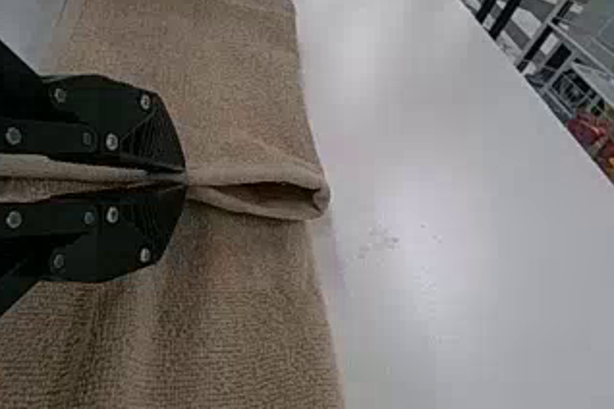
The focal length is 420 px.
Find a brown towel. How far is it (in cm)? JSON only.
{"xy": [180, 27], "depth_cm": 30.3}
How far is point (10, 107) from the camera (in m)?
0.12
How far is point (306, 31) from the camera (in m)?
0.42
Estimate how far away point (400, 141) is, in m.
0.34
